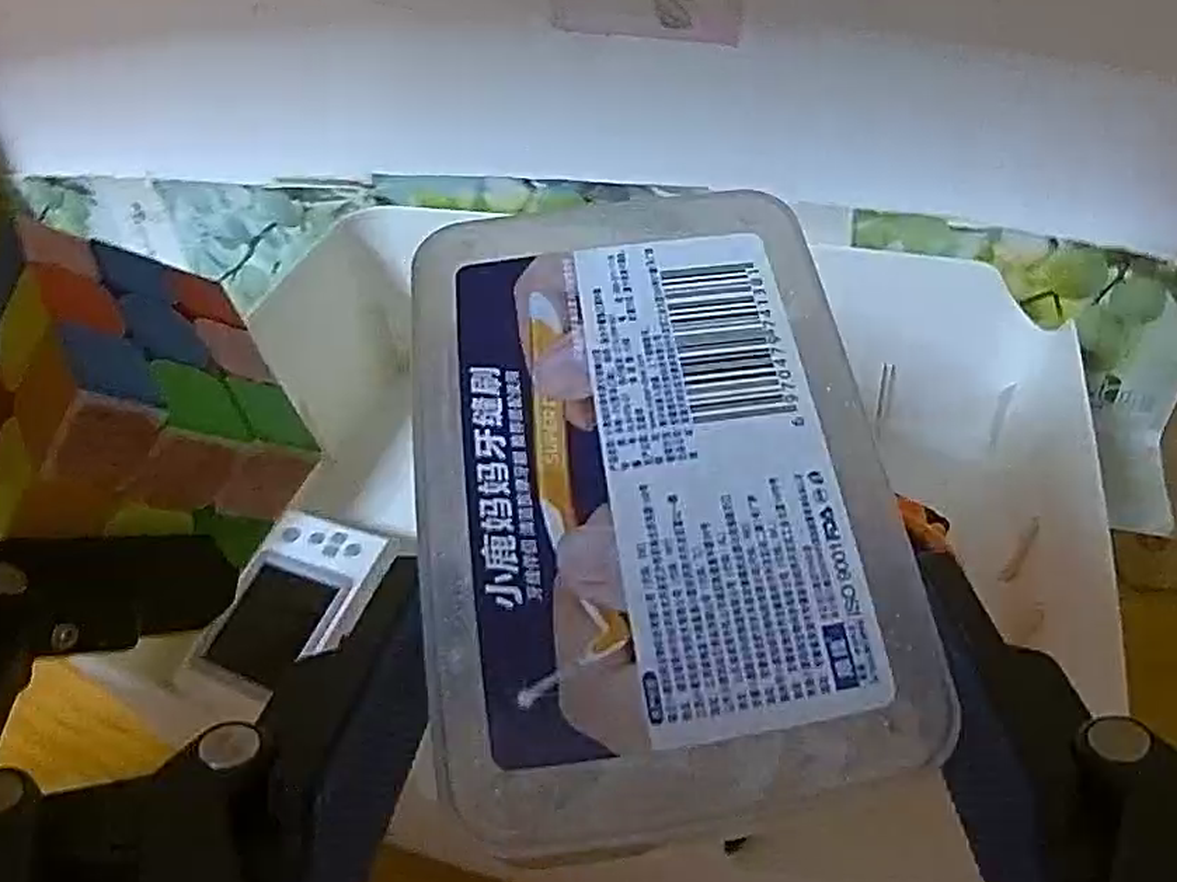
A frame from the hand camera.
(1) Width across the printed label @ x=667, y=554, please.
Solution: around 4.5 cm
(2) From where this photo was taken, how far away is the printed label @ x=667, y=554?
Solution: around 9.9 cm
